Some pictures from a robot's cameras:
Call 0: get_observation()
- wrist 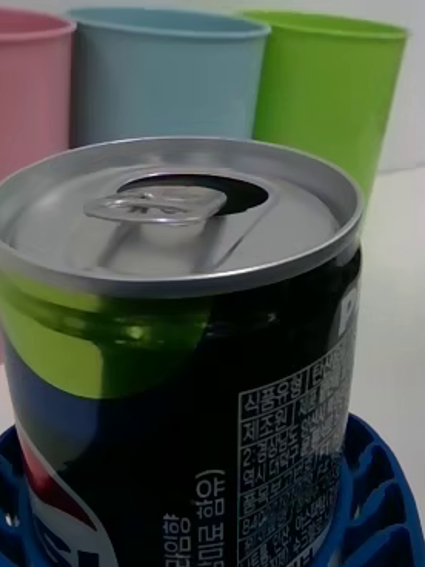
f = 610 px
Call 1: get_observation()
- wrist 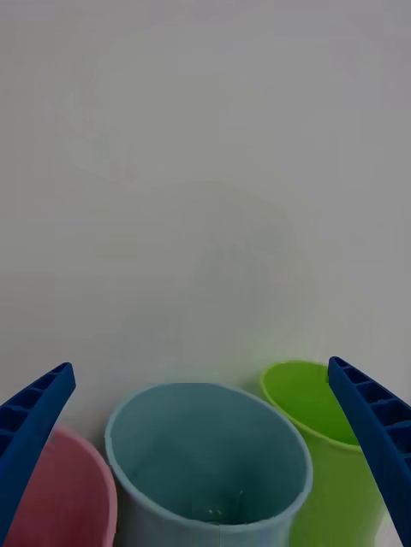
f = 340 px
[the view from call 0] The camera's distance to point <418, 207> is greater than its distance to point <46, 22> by 343 millimetres.
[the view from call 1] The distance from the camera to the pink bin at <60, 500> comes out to 252 millimetres.
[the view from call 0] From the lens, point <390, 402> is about 429 millimetres away.
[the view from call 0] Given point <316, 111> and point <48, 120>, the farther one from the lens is point <316, 111>.
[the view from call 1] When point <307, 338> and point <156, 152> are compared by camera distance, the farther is point <307, 338>.
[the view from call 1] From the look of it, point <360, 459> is 297 millimetres from the camera.
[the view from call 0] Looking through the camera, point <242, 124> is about 465 millimetres away.
